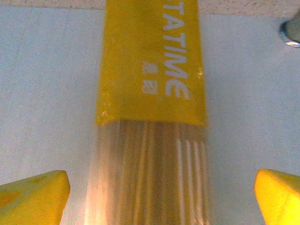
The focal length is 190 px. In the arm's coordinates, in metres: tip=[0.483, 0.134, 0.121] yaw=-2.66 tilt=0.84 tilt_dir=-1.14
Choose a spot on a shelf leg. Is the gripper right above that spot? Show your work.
Shelf leg: at (298, 27)
Spot straight below the gripper: (158, 182)
Error right in the picture ≈ 0.121 m
Error up in the picture ≈ 0.122 m
Picture right, in the arm's axes = (cos(yaw), sin(yaw)) = (cos(-2.66), sin(-2.66)) = (-0.886, -0.463)
Picture up, in the arm's axes = (-sin(yaw), cos(yaw)) = (0.463, -0.886)
Move = error right × picture right + error up × picture up = 0.121 × (-0.886, -0.463) + 0.122 × (0.463, -0.886) = (-0.051, -0.164) m
Goal = tip + move = (0.483, 0.134) + (-0.051, -0.164) = (0.432, -0.030) m
Length of the move = √((-0.051)² + (-0.164)²) = 0.172 m
Lined up (within 0.02 m)? 0.172 ≥ 0.02, so no
